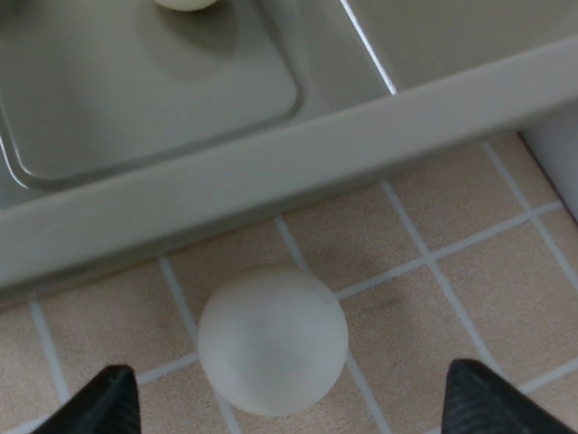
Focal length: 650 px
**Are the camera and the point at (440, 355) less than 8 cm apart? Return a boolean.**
False

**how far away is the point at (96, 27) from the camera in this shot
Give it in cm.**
23.0 cm.

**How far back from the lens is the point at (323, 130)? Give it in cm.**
11.6 cm.

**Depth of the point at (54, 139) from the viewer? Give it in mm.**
209 mm.

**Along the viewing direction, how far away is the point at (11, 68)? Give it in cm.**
21.8 cm.

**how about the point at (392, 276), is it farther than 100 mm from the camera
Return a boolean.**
True

